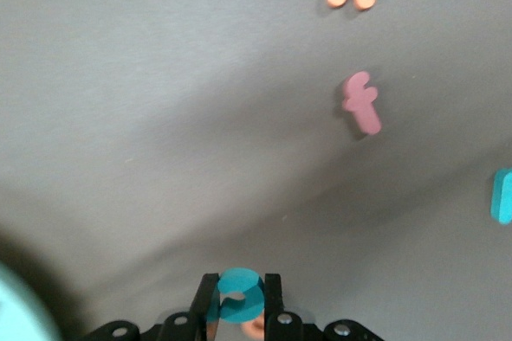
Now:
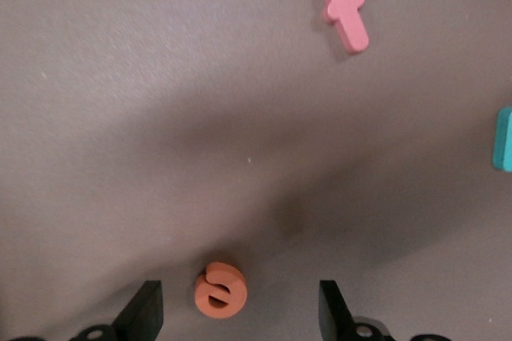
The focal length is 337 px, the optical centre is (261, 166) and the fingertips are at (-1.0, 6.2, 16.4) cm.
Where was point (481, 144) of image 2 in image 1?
[479, 200]
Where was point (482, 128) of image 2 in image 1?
[481, 187]
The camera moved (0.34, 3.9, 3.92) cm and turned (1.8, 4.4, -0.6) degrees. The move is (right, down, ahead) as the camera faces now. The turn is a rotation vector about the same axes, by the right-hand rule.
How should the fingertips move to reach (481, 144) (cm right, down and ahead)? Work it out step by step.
In image 1: (479, 200)
Lens distortion: small
Without the rotation = (479, 200) rotated by (-1.8, -4.4, 0.6) degrees = (444, 211)
Shift in y = 211 - 144 = 67 px
Pixels from centre = 211 - 166 = 45 px
Depth = (focal length × move down - pixels from centre × move ahead) / shift = (337 × 3.9 - 45 × 3.92) / 67 = (1314.3 - 176.4) / 67 = 1137.9 / 67 = 17.0 cm
Right of the camera = (x - centre x) × depth / focal length = (481 - 261) × 17.0 / 337 = 11.1 cm
Down from the camera = (y - centre y) × depth / focal length = (144 - 166) × 17.0 / 337 = -1.1 cm
Offset = (right, down, depth) - fingertips = (11.1, -1.1, 17.0) - (-1.0, 6.2, 16.4) = (12.1, -7.3, 0.6) cm
Between the fingers? no
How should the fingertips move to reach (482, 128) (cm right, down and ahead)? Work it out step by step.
In image 1: (481, 187)
Lens distortion: small
Without the rotation = (481, 187) rotated by (-1.8, -4.4, 0.6) degrees = (446, 199)
Shift in y = 199 - 128 = 71 px
Pixels from centre = 199 - 166 = 33 px
Depth = (focal length × move down - pixels from centre × move ahead) / shift = (337 × 3.9 - 33 × 3.92) / 71 = (1314.3 - 129.36) / 71 = 1184.94 / 71 = 16.7 cm
Right of the camera = (x - centre x) × depth / focal length = (482 - 261) × 16.7 / 337 = 11.0 cm
Down from the camera = (y - centre y) × depth / focal length = (128 - 166) × 16.7 / 337 = -1.9 cm
Offset = (right, down, depth) - fingertips = (11.0, -1.9, 16.7) - (-1.0, 6.2, 16.4) = (12.0, -8.1, 0.3) cm
Between the fingers? no
